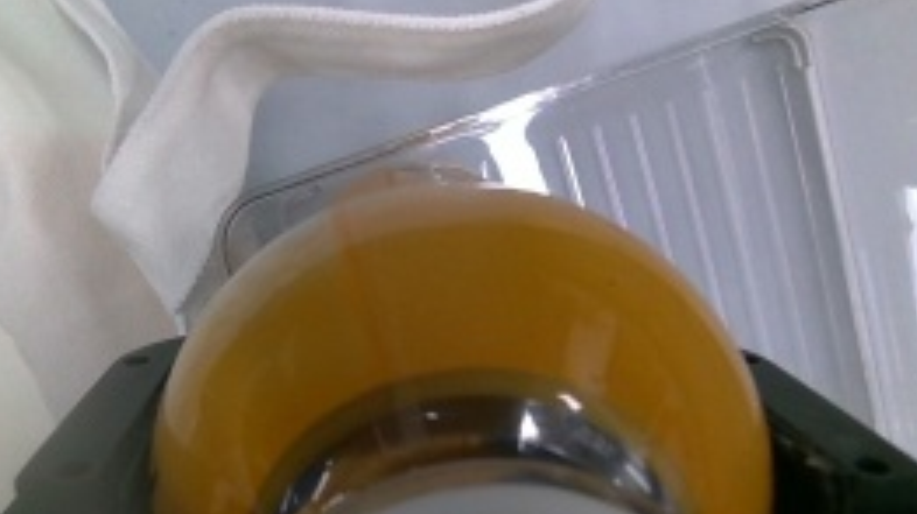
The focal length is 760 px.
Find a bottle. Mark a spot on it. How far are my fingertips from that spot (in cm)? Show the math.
Where the fingertips would meet: pixel (422, 386), depth ~ 11.2 cm
Bottle: pixel (463, 491), depth ~ 6.1 cm
Forward = object depth - fingertip depth = 6.1 - 11.2 = -5.1 cm
Right of the fingertips ~ -0.1 cm
Down from the fingertips ~ 0.5 cm
Straight-line distance = sqrt(forward**2 + right**2 + down**2) = sqrt((-5.1)**2 + (-0.1)**2 + 0.5**2) = 5.1 cm
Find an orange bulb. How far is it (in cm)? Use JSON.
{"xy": [442, 284], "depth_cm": 7.4}
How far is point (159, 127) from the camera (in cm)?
13.7
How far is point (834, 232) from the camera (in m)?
0.218
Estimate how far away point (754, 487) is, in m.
0.078
